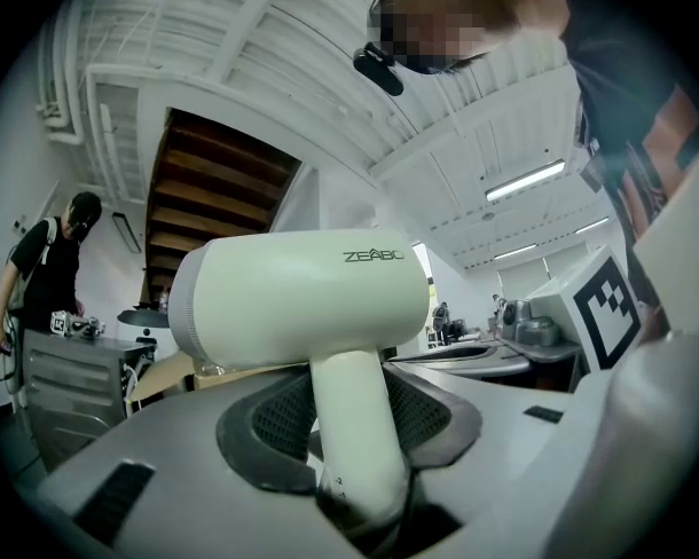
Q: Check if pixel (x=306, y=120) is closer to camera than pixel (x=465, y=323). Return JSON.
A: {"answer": true}
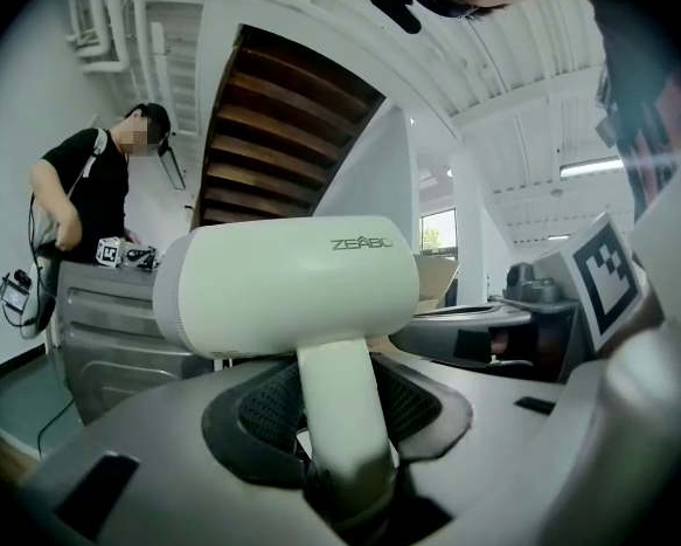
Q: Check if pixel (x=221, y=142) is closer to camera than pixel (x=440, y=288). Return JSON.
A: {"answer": false}
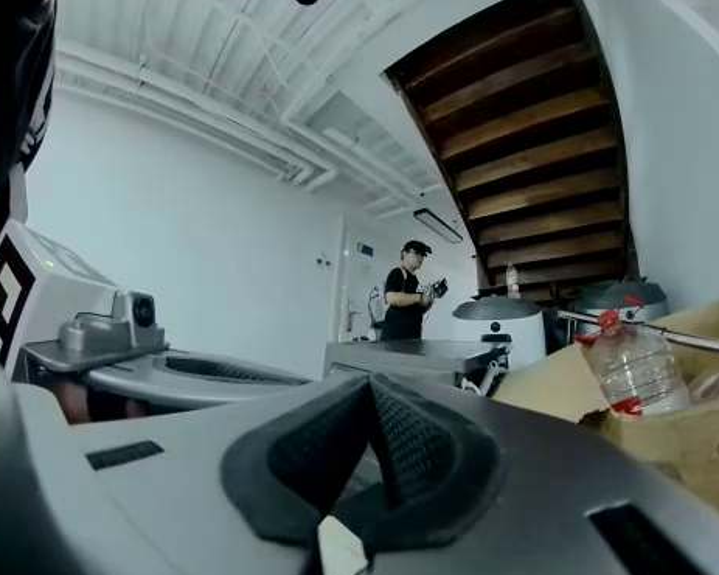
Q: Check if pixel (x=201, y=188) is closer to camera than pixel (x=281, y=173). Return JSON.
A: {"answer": true}
